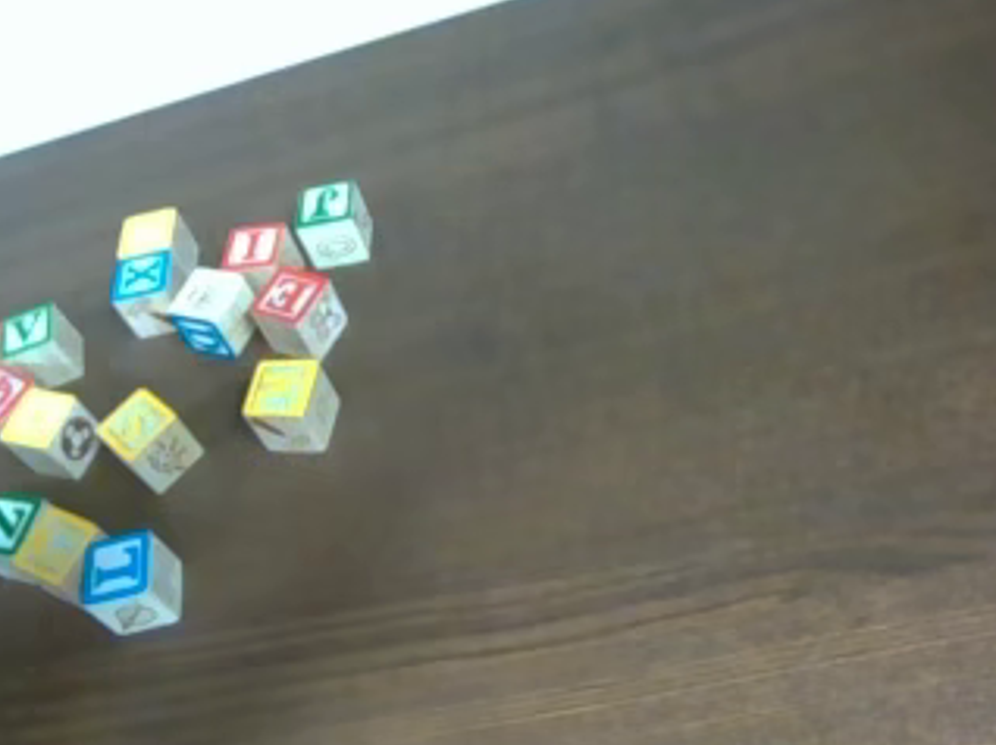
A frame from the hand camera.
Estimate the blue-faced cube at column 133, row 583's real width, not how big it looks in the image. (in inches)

about 1.5 in

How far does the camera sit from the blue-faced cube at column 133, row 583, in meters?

about 0.415 m

